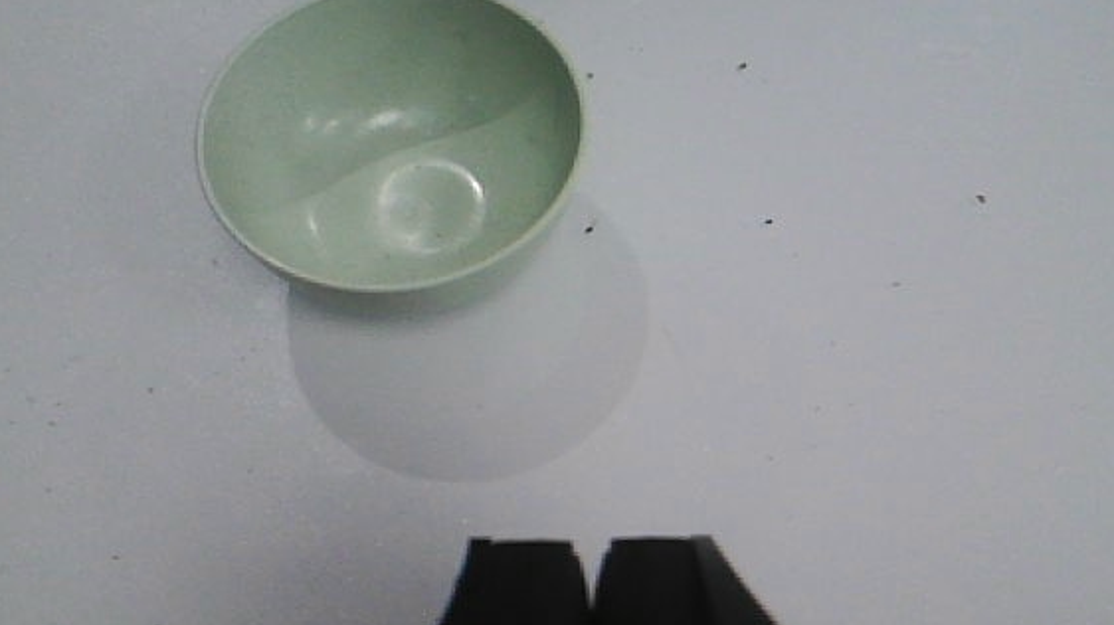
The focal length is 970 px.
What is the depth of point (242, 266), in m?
0.383
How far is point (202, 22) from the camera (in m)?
0.437
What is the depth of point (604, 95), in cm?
42.0
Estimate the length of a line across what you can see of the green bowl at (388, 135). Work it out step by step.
Real size ≈ 13.4 cm
Opposite edges: (198, 138), (580, 138)
Size in the image = 580 − 198 = 382 px
